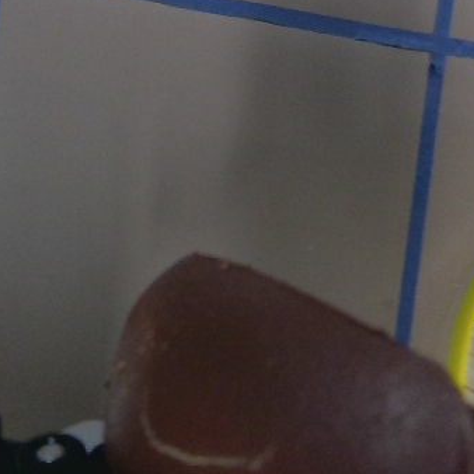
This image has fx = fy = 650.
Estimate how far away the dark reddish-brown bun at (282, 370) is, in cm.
12.9
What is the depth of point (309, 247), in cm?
35.0
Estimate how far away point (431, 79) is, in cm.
36.6
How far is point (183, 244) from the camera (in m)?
0.337
